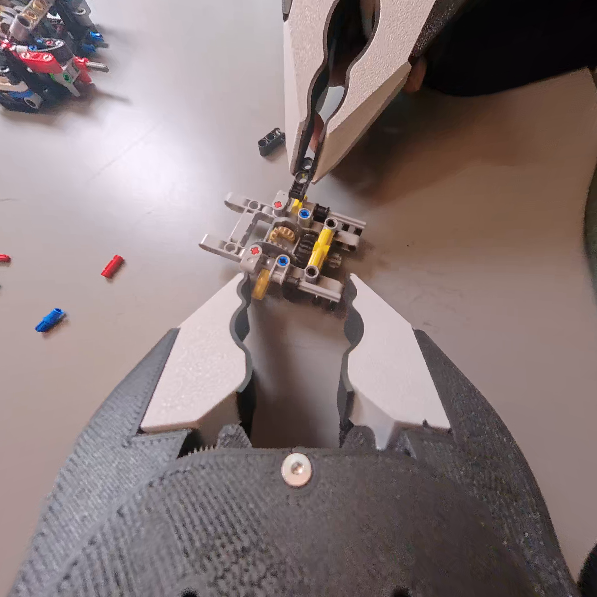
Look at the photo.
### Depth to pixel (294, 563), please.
3.9cm

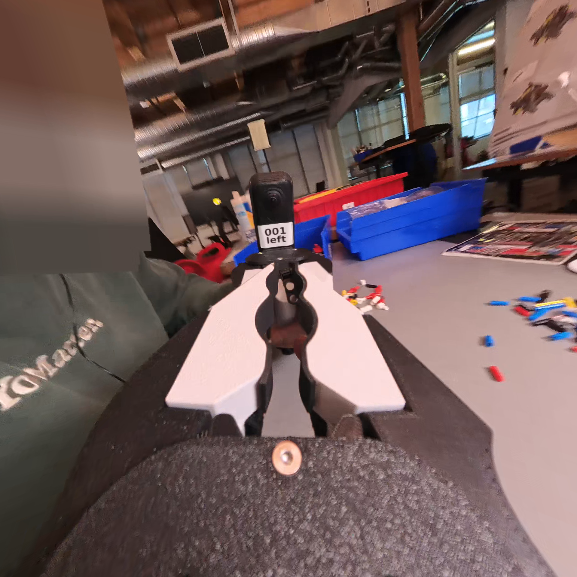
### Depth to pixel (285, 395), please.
25.9cm

